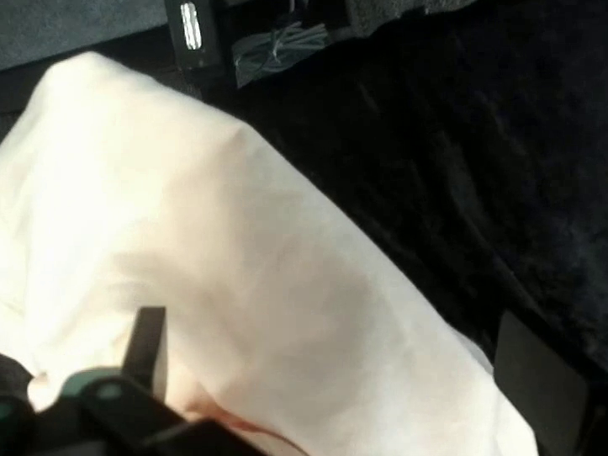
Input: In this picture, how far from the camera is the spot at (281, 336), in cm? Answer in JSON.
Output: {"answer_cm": 19.0}
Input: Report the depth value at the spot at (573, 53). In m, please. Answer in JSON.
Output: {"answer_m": 0.222}
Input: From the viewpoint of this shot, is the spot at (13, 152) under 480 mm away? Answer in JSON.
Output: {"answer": true}
